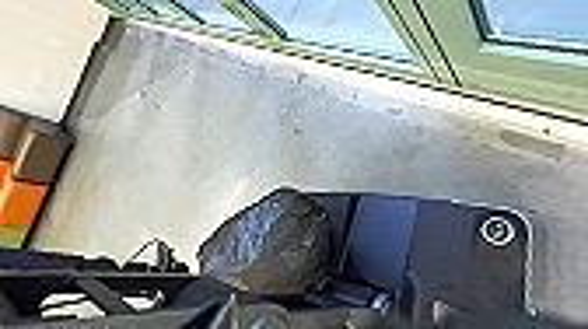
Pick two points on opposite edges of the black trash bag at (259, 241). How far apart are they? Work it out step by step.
Real span: about 28.5 cm
Edge pixels: (208, 241), (327, 241)
Apparent span = 327 - 208 = 119 px
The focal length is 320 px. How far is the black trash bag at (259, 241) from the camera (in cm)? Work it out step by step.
Distance = focal length * real span / apparent span = 320 * 28.5 / 119 = 76.6 cm
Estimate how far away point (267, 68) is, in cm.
166.5
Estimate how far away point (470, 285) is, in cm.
65.8
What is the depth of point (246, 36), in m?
1.718
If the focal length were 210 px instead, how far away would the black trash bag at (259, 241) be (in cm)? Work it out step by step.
Distance = focal length * real span / apparent span = 210 * 28.5 / 119 = 50.3 cm
